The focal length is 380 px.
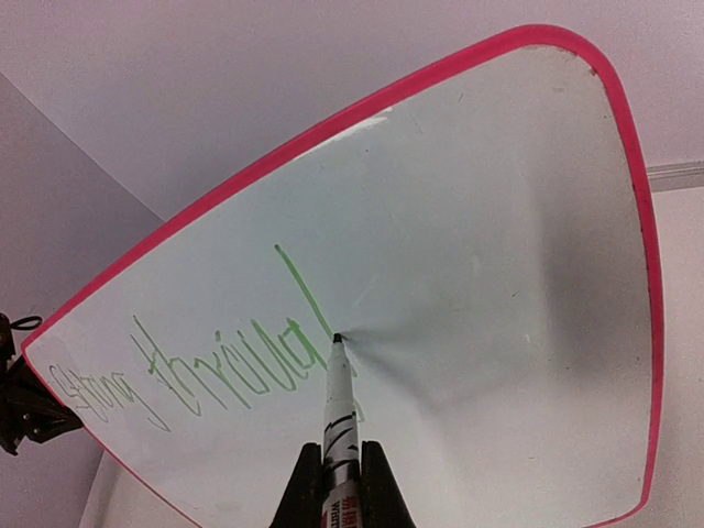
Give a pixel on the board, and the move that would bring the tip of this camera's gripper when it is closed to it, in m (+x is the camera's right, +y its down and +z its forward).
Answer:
[473,296], offset (0.043, -0.041, 0.033)

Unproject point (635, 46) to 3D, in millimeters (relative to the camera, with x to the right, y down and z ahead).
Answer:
(278, -209, 245)

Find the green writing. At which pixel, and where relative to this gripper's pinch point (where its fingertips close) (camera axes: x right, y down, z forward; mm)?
(237, 374), offset (-55, 3, 85)

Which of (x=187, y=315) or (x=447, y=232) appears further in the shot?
(x=187, y=315)

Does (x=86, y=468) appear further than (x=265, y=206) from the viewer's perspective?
Yes

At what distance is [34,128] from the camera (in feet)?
1.866

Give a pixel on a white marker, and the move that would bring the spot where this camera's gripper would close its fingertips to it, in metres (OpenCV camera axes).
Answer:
(339,407), offset (-0.004, -0.010, 0.012)

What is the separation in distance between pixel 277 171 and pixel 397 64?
316 mm

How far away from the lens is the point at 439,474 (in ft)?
0.595

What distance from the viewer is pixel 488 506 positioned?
0.190m

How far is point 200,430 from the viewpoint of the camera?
0.708ft

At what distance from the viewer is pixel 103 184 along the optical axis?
2.322 feet

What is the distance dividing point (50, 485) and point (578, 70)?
915 millimetres

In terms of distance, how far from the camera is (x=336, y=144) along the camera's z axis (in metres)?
0.112

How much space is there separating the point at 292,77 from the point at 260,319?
362 millimetres

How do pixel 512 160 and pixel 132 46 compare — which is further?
pixel 132 46

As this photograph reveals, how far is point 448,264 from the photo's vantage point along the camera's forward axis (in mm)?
124

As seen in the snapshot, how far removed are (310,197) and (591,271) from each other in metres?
0.099

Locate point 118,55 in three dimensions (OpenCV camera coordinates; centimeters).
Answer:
(-33.2, -30.9, 43.1)

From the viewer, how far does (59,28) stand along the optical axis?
0.389 meters
